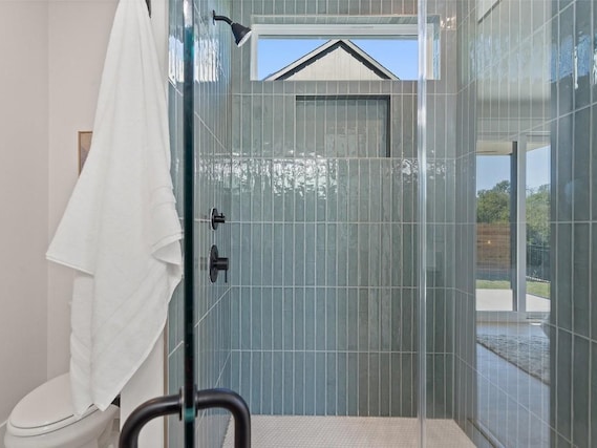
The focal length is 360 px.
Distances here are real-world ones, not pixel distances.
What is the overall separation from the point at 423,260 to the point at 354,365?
83 centimetres

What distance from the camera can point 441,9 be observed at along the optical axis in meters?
1.44

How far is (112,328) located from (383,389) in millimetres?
1595

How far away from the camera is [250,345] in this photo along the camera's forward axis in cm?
194

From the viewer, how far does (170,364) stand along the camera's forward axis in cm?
88

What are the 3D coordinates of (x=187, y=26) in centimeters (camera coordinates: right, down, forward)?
(-14, -25, 45)

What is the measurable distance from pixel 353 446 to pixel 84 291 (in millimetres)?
1464

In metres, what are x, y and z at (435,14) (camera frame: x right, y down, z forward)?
(0.55, -0.84, 1.44)

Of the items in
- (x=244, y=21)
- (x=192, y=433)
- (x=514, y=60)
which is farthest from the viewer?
(x=244, y=21)

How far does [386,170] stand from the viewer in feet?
6.37

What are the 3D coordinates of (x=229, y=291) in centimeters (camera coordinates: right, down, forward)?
(-36, 35, 185)

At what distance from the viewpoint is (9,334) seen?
3.09 feet

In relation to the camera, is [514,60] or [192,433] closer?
[192,433]

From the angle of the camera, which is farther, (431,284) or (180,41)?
(431,284)

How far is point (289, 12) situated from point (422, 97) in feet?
3.21

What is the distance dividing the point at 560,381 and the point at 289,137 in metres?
1.52

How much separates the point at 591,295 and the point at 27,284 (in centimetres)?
156

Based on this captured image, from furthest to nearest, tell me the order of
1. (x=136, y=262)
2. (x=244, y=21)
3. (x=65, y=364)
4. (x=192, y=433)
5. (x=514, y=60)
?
(x=244, y=21) → (x=514, y=60) → (x=65, y=364) → (x=136, y=262) → (x=192, y=433)

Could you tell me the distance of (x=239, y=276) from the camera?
6.37 ft

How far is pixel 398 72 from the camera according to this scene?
2.00 metres

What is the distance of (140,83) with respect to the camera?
2.71 feet

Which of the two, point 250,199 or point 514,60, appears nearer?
point 514,60

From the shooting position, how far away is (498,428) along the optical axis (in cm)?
134
